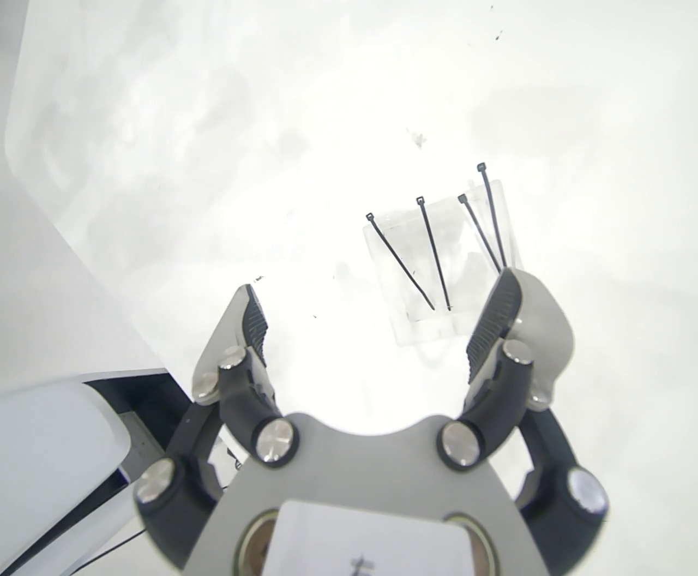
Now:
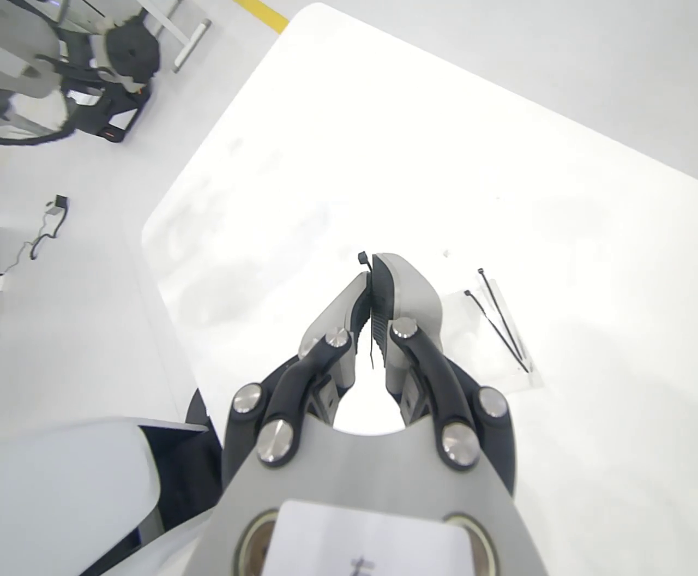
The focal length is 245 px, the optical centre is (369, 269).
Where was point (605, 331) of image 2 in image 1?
[632, 233]
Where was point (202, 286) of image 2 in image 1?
[107, 221]
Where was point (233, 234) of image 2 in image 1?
[126, 142]
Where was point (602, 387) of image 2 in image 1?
[615, 301]
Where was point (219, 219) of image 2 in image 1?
[101, 121]
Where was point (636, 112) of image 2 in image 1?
out of view
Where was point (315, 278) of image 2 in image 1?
[252, 196]
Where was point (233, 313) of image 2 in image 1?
[157, 253]
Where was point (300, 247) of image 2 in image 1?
[224, 154]
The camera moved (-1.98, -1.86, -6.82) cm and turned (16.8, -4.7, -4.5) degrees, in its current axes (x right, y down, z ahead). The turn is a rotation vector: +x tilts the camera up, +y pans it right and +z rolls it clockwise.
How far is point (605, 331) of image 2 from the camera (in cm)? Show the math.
Match in image 1: (632, 233)
Lens distortion: small
Without the rotation = (632, 233) rotated by (-16.8, 4.7, 4.5) degrees = (683, 329)
Shift in x = 683 - 605 = 78 px
Pixels from centre = 683 - 369 = 314 px
Depth = (focal length * move right - pixels from centre * move ahead) / shift = (245 * (-1.98) - 314 * (-6.82)) / 78 = (-485.1 - (-2141.48)) / 78 = 1656.38 / 78 = 21.2 cm
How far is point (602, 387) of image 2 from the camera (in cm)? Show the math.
Match in image 1: (615, 301)
Lens distortion: small
Without the rotation = (615, 301) rotated by (-16.8, 4.7, 4.5) degrees = (683, 412)
Shift in x = 683 - 602 = 81 px
Pixels from centre = 683 - 369 = 314 px
Depth = (focal length * move right - pixels from centre * move ahead) / shift = (245 * (-1.98) - 314 * (-6.82)) / 81 = (-485.1 - (-2141.48)) / 81 = 1656.38 / 81 = 20.4 cm
